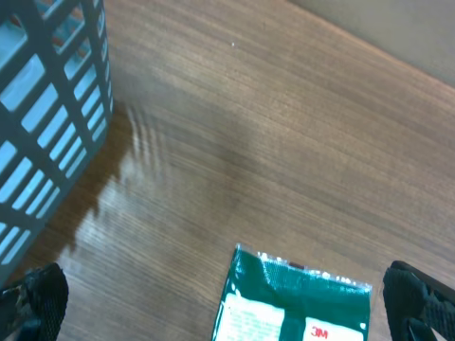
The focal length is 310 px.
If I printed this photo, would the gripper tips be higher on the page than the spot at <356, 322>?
yes
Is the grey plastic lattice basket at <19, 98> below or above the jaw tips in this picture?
above
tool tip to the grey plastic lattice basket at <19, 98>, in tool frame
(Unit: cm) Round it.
left by 10, up by 4 and forward by 7
